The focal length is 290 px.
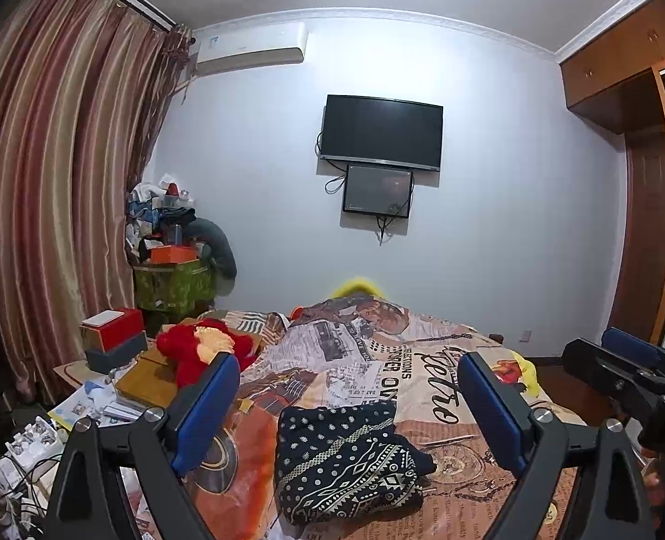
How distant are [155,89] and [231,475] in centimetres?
232.3

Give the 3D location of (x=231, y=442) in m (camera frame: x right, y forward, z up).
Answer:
(-0.174, 0.395, -0.287)

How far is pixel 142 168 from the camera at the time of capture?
172.5 cm

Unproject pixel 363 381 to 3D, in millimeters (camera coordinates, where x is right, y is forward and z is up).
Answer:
(73, 657, -272)

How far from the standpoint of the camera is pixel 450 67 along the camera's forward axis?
1.47 meters

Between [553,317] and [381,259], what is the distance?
142.3 centimetres

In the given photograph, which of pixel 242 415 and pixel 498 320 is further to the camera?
pixel 498 320

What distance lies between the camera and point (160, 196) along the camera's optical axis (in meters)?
1.62

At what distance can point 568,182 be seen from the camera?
147.4cm

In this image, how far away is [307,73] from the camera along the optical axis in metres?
1.62

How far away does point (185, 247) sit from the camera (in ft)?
5.08

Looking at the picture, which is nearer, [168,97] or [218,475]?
[218,475]

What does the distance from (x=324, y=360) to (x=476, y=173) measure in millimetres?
1511

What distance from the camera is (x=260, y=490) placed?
0.34 m

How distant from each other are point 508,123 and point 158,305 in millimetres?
2569

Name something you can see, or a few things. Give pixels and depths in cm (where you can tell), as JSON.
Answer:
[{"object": "dark navy garment", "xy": [345, 461], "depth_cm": 34.4}, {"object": "striped curtain", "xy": [49, 200]}, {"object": "wardrobe", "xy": [646, 209]}, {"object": "stacked green stand", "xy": [175, 279], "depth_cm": 148.9}]

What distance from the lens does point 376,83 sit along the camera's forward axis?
1.57 m

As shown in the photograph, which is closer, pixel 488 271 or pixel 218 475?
pixel 218 475
